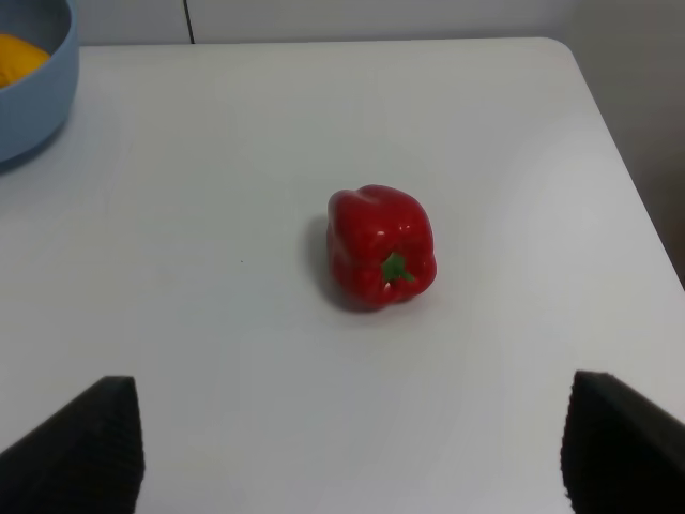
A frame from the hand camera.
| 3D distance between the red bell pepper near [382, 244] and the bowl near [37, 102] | 0.286m |
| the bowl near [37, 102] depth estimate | 0.493m |
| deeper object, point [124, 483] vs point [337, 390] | Point [337, 390] |
